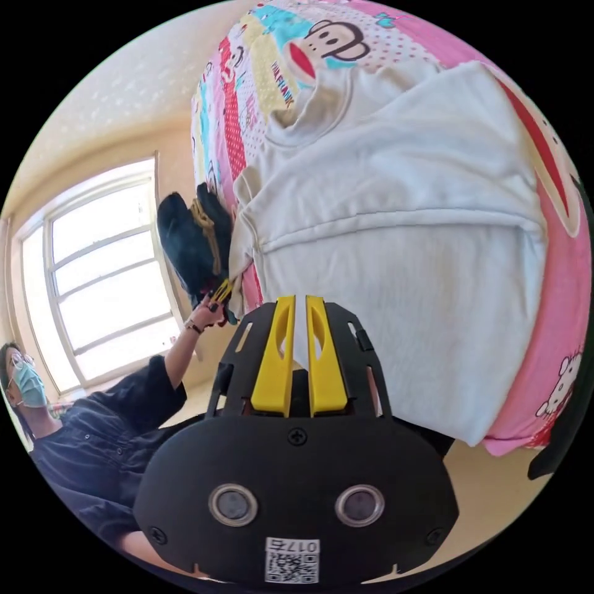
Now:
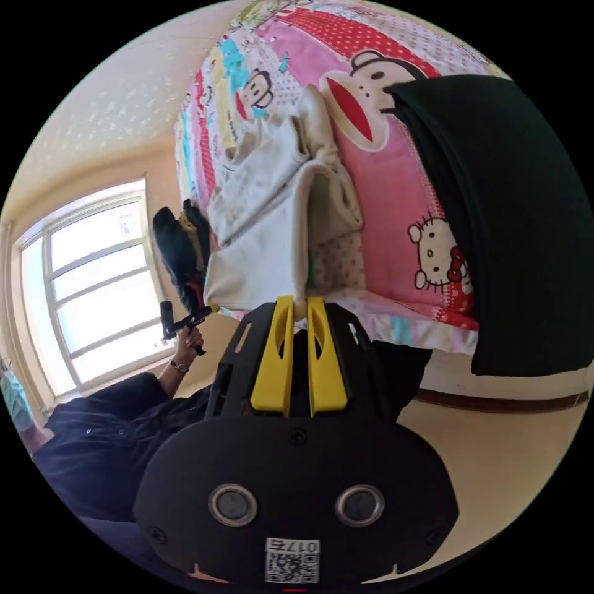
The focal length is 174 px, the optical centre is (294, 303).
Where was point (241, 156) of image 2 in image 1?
[306, 124]
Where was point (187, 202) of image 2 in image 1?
[203, 186]
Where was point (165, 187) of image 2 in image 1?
[177, 168]
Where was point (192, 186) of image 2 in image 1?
[210, 167]
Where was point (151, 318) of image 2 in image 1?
[160, 314]
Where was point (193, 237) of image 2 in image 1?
[209, 234]
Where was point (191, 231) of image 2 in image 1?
[207, 226]
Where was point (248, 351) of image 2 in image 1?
on the gripper
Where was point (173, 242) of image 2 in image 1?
[183, 240]
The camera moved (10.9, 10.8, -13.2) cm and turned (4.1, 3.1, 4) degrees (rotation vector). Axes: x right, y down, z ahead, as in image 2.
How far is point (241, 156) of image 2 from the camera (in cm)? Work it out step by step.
Match in image 1: (306, 124)
Lens distortion: too large to triangulate
Depth by eye ~ 28.9 cm
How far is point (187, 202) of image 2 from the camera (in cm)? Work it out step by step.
Match in image 1: (203, 186)
Lens distortion: too large to triangulate
Depth by eye ~ 67.7 cm
